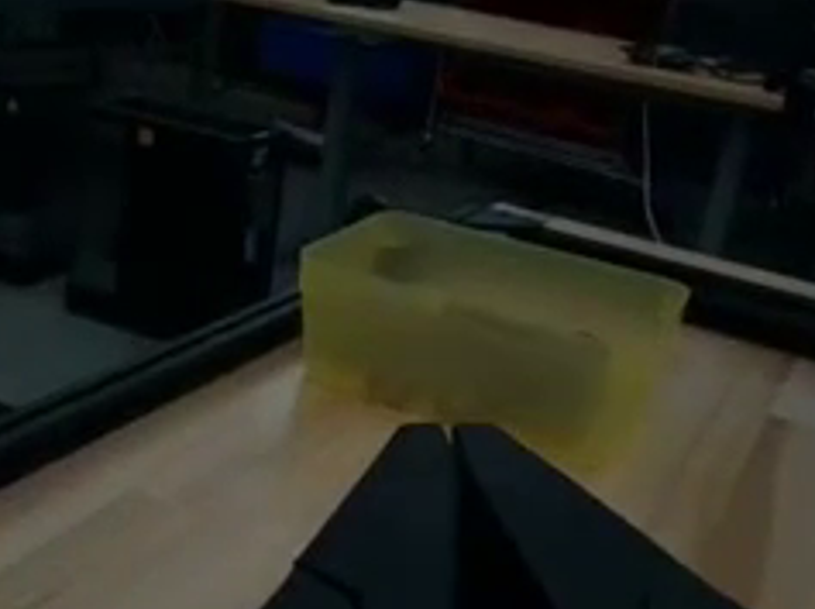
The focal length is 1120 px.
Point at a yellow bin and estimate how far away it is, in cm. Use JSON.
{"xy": [469, 325], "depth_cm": 52.9}
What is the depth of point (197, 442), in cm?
50.6
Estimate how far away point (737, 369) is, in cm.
67.7
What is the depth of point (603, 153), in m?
3.544
